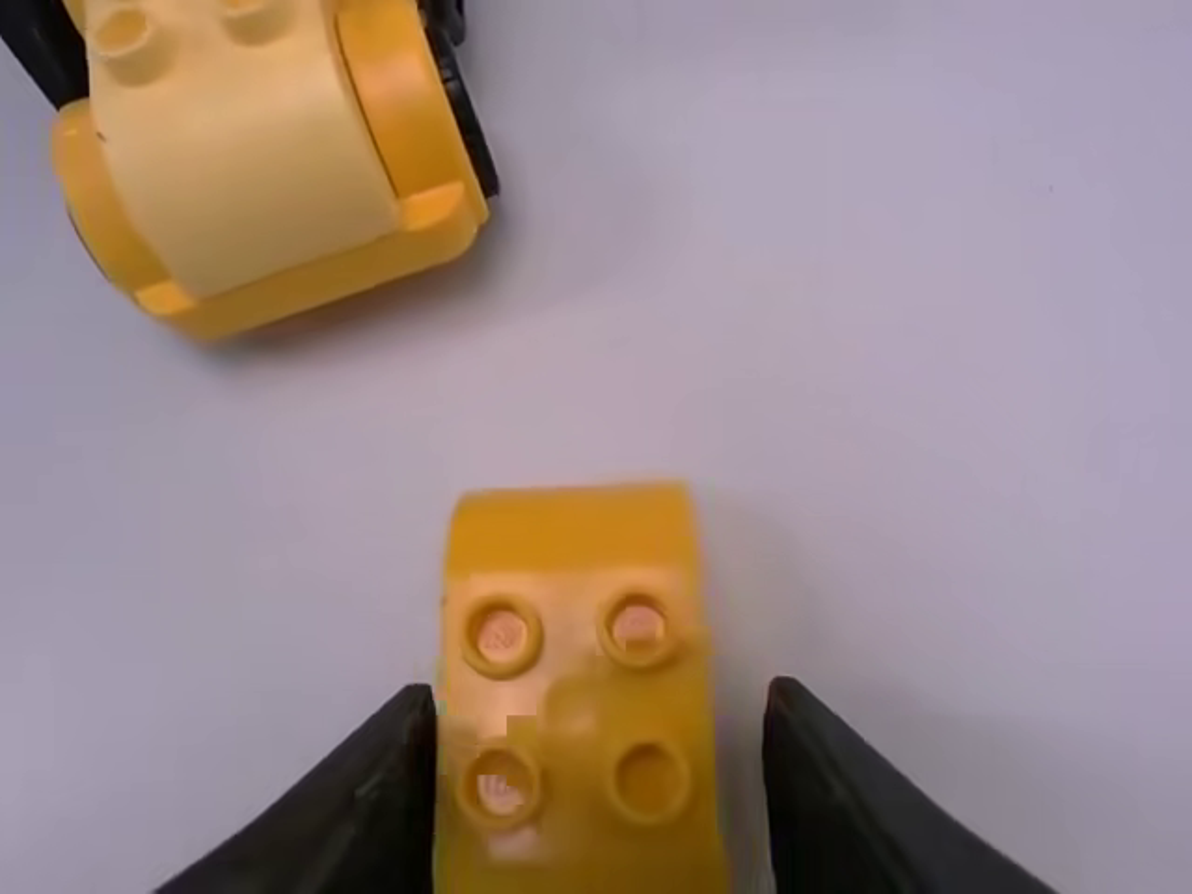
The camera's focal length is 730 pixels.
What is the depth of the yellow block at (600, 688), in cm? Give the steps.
Physical size ≈ 3.1 cm
Endpoints: (438, 688), (712, 688)
Size in pixels = 712 - 438 = 274 px
Depth = focal length · physical size / size in pixels = 730 · 3.1 / 274 = 8.3 cm
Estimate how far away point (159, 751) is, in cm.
10.5
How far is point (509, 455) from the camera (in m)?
0.118
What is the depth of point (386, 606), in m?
0.110
